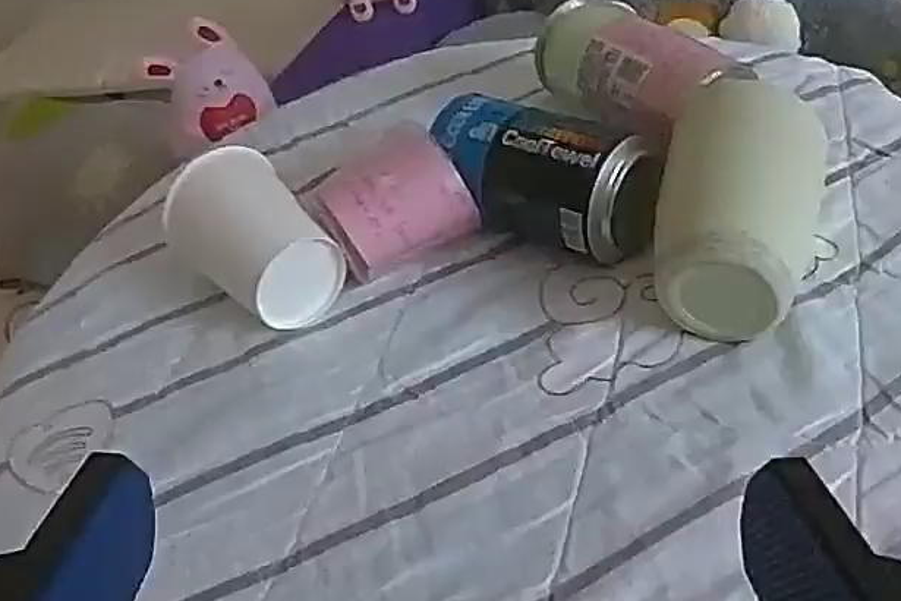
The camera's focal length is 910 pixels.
Can you tell me if the pink cup @ (399, 198) is narrow enough for a gripper that opens to 3 centimetres?
(a) No
(b) Yes
(a)
quick one: does the pink cup @ (399, 198) move right or left to get to the white paper cup @ (236, 217)?
(a) right
(b) left
(b)
Is the white paper cup @ (236, 217) over 3 centimetres wide?
(a) No
(b) Yes
(b)
